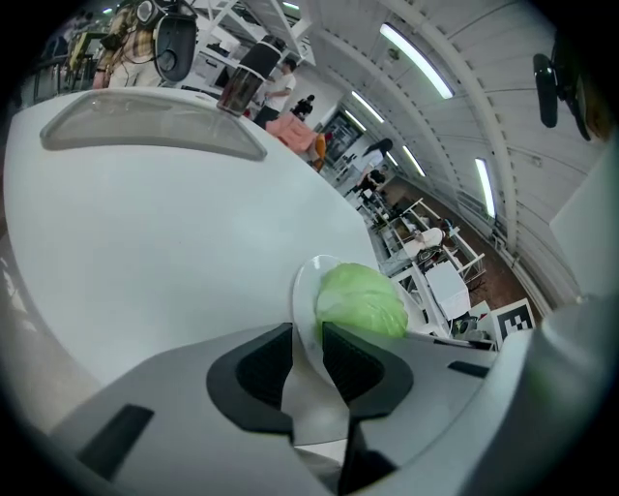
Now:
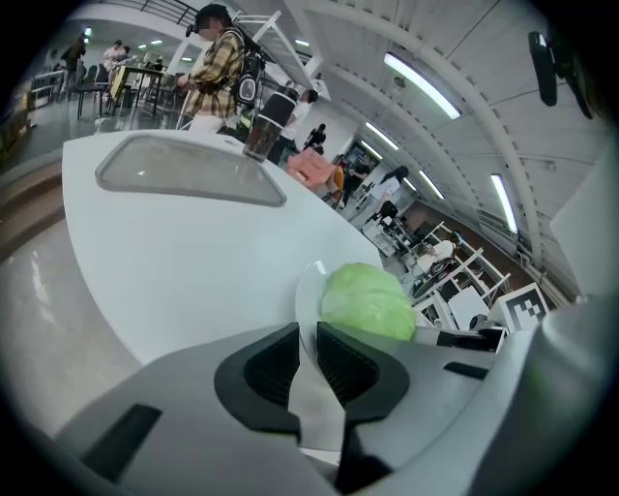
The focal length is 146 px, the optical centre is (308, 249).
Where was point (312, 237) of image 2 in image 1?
[298, 197]
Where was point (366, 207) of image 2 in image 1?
[347, 179]
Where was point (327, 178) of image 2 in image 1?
[308, 146]
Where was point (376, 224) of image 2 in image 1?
[356, 196]
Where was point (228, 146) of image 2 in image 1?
[200, 101]
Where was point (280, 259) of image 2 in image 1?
[263, 217]
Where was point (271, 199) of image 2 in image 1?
[249, 151]
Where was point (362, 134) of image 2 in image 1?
[346, 103]
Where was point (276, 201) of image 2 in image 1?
[254, 154]
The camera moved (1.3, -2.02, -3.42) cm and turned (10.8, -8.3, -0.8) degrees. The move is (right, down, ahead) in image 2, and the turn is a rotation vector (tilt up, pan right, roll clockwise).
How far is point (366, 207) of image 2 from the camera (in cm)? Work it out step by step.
Match in image 1: (347, 179)
Lens distortion: small
Corrected for the turn = (347, 179) rotated by (-10.8, 8.3, 0.8) degrees = (368, 209)
Disparity in x = 368 - 366 = 2 px, too small to triangulate
Estimated depth ≈ 255.9 cm
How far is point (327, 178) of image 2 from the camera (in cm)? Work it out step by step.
Match in image 1: (308, 146)
Lens distortion: too large to triangulate
Estimated depth ≈ 218.7 cm
